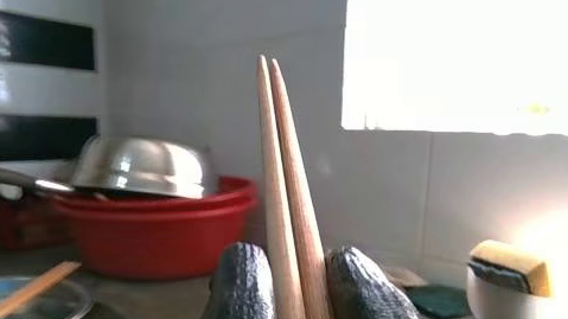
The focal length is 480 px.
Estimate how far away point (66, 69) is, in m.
0.936
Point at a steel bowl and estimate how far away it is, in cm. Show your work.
Pixel: (114, 164)
Endpoints: (78, 160), (215, 172)
Apparent size = sqrt((215 - 78)**2 + (172 - 160)**2) = 138 px
Real size ~ 18.0 cm
Depth = focal length * real size / apparent size = 480 * 18.0 / 138 = 62.6 cm
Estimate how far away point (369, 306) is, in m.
0.073
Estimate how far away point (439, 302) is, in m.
0.513
